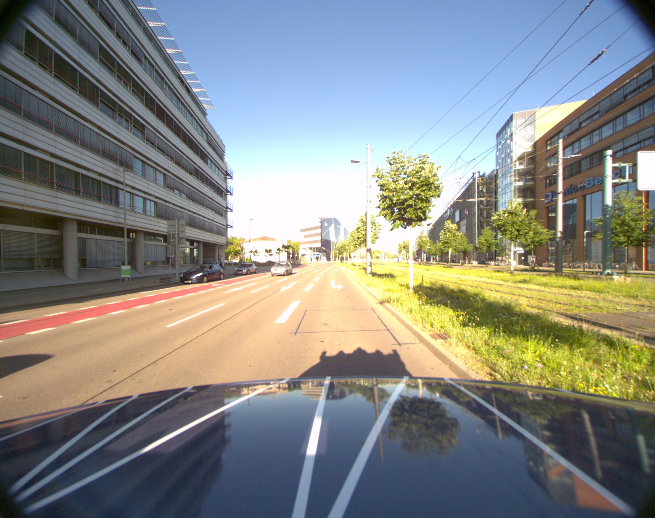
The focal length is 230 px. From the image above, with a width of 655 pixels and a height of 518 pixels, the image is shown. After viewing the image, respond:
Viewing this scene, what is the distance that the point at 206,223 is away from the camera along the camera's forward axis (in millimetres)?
33169

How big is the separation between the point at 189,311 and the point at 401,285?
32.4 feet

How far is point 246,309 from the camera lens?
26.6 ft

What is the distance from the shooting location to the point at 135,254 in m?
20.5

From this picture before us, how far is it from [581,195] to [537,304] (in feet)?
129

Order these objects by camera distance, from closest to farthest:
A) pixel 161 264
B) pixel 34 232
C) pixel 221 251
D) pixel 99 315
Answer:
pixel 99 315 < pixel 34 232 < pixel 161 264 < pixel 221 251

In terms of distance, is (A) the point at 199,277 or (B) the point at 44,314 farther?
(A) the point at 199,277

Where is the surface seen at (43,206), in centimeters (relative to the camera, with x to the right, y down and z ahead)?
(-1570, -303, 1264)

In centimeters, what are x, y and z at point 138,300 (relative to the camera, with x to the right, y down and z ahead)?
(-911, 186, 1102)

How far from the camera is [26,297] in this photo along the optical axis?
11484 millimetres

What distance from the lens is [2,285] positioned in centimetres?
1144

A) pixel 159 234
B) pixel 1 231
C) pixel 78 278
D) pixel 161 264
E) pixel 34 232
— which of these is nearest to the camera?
pixel 1 231

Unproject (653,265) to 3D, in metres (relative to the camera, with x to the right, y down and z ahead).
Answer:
(35.14, 0.41, 24.91)

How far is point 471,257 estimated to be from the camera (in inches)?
2558

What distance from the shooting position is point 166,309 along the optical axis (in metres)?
8.74

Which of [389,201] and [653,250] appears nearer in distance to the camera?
[389,201]

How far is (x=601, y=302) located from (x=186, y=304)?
16575 mm

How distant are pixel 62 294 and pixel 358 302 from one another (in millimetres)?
16112

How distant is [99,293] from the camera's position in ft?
43.0

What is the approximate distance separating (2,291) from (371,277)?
19578 millimetres

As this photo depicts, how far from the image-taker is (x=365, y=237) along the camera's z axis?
19.3 metres

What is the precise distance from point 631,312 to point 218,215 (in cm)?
4201

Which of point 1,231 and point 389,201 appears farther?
point 1,231
